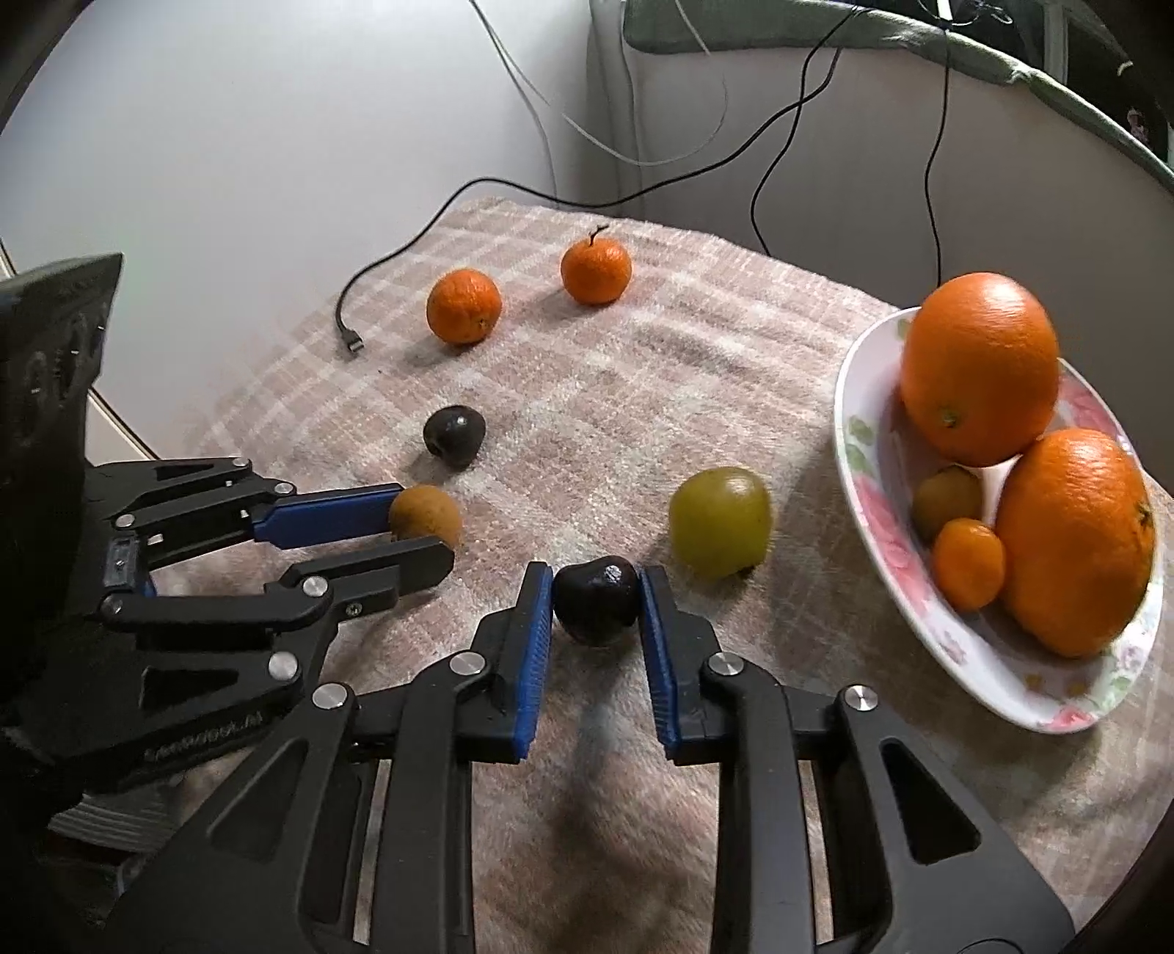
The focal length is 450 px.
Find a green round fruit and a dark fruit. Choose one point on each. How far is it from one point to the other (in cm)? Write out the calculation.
Green round fruit: pixel (719, 514), depth ≈ 12.0 cm
Dark fruit: pixel (596, 597), depth ≈ 11.2 cm
Gap across the image ≈ 3.9 cm
Depth gap = 12.0 - 11.2 = 0.8 cm
Total distance = √(gap across the image² + depth gap²) = √(3.9² + 0.8²) = 4.0 cm
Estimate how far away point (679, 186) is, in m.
0.490
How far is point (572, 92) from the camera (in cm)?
39.9
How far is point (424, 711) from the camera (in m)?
0.064
